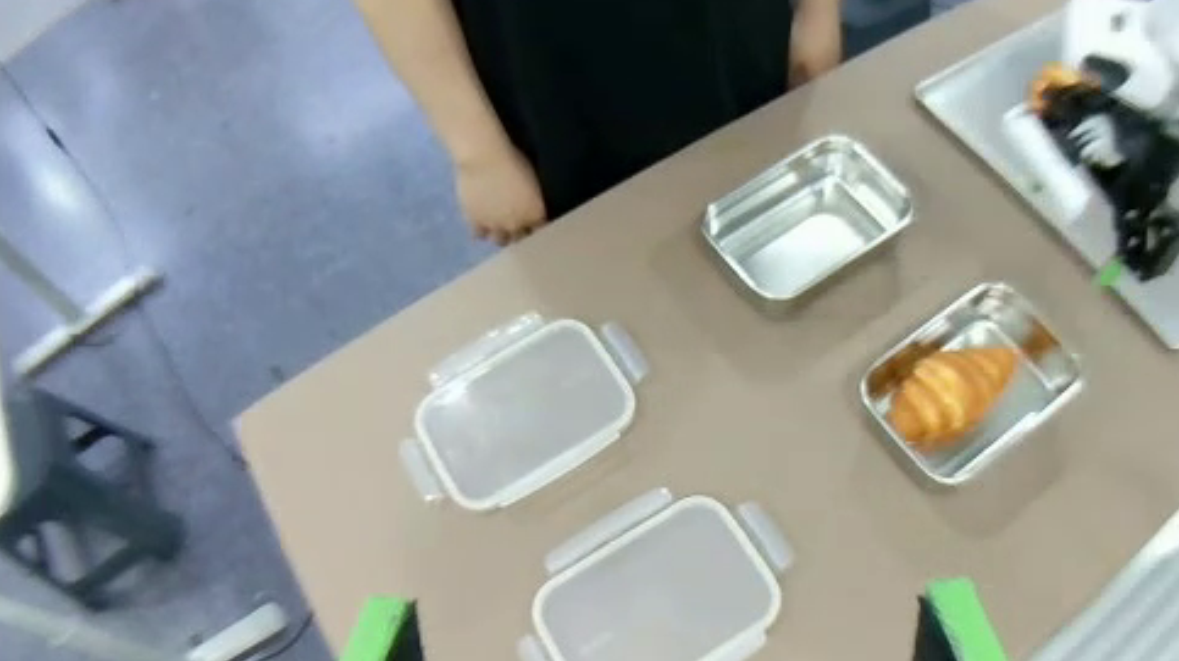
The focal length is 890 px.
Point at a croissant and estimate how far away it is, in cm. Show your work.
Pixel: (950, 391)
Edges: (922, 358), (983, 418)
Apparent span = √((983 − 922)² + (418 − 358)²) = 86 px
Physical span ≈ 7.6 cm
Depth = focal length × physical span / apparent span = 890 × 7.6 / 86 = 78.7 cm
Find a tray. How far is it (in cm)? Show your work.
Pixel: (826, 206)
Edges: (773, 166), (843, 269)
Apparent span = √((843 − 773)² + (269 − 166)²) = 125 px
Physical span ≈ 12.1 cm
Depth = focal length × physical span / apparent span = 890 × 12.1 / 125 = 86.2 cm
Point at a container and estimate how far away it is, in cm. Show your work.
Pixel: (533, 401)
Edges: (409, 474), (631, 341)
Apparent span = √((631 − 409)² + (474 − 341)²) = 259 px
Physical span ≈ 23.7 cm
Depth = focal length × physical span / apparent span = 890 × 23.7 / 259 = 81.4 cm
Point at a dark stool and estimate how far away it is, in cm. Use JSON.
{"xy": [62, 493], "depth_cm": 138.5}
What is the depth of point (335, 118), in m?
2.20
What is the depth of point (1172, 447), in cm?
74.0
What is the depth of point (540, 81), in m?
0.82
